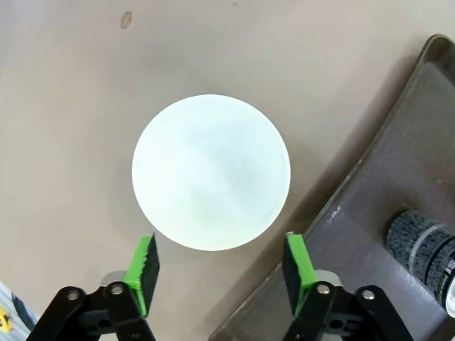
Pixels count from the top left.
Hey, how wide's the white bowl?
It measures about 10.9 centimetres.

